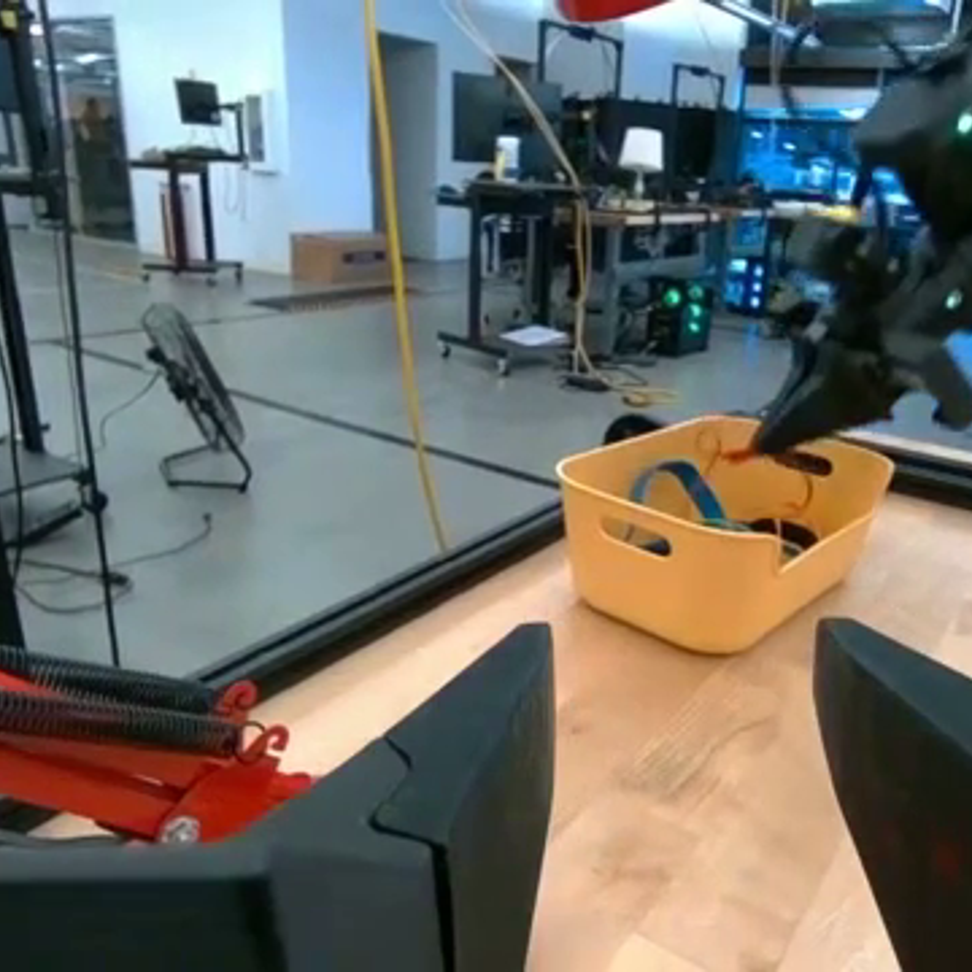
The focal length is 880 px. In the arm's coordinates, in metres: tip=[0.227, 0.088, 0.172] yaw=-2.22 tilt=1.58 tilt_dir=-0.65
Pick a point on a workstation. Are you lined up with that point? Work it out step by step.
Workstation: at (619, 679)
Where the gripper would land, going straight down: below the image
Gap right in the image ≈ 0.014 m
Gap up in the image ≈ 0.286 m
Image right, in the arm's axes = (cos(yaw), sin(yaw)) = (cos(-2.22), sin(-2.22)) = (-0.605, -0.797)
Image up, in the arm's axes = (-sin(yaw), cos(yaw)) = (0.797, -0.605)
Move = gap right · image right + gap up · image up = 0.014 · (-0.605, -0.797) + 0.286 · (0.797, -0.605) = (0.219, -0.184) m
New position = tip + move = (0.227, 0.088) + (0.219, -0.184) = (0.446, -0.096) m
Length of the move = √(0.219² + (-0.184)²) = 0.286 m
Lined up (within 0.02 m)? 0.286 ≥ 0.02, so no
